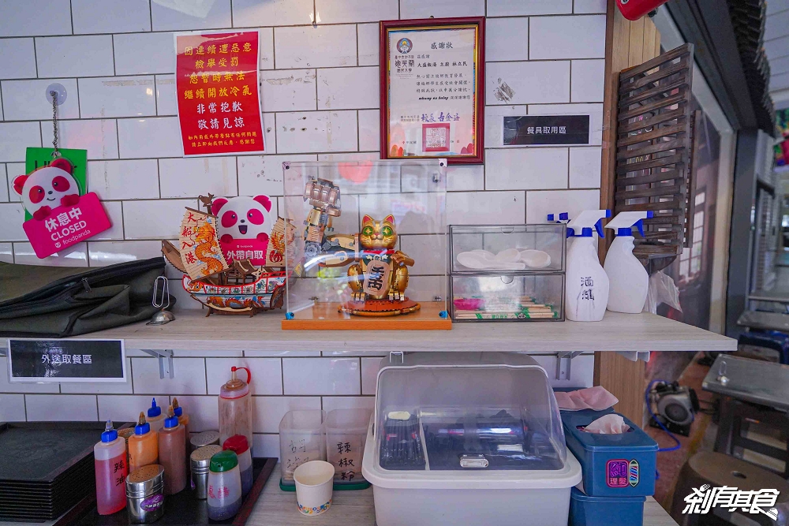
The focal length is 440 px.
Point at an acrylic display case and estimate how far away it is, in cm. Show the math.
Pixel: (367, 244)
Endpoints: (360, 161), (372, 328)
Apparent size = √((372 - 360)² + (328 - 161)²) = 167 px
Actual size ≈ 35.9 cm
Depth = focal length · actual size / apparent size = 440 · 35.9 / 167 = 94.6 cm
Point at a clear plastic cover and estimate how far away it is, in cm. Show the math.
Pixel: (467, 415)
Endpoints: (377, 411), (560, 419)
Apparent size = √((560 - 377)² + (419 - 411)²) = 183 px
Actual size ≈ 37.1 cm
Depth = focal length · actual size / apparent size = 440 · 37.1 / 183 = 89.2 cm
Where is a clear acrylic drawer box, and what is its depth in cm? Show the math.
Pixel: (507, 272)
Endpoints: (450, 274), (564, 270)
Apparent size = √((564 - 450)² + (274 - 270)²) = 114 px
Actual size ≈ 23.2 cm
Depth = focal length · actual size / apparent size = 440 · 23.2 / 114 = 89.5 cm
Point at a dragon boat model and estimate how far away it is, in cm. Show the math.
Pixel: (225, 274)
Endpoints: (162, 241), (283, 293)
Apparent size = √((283 - 162)² + (293 - 241)²) = 132 px
Actual size ≈ 28.3 cm
Depth = focal length · actual size / apparent size = 440 · 28.3 / 132 = 94.3 cm
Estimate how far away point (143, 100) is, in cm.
106.9
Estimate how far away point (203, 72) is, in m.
1.046
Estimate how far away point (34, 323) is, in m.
0.828
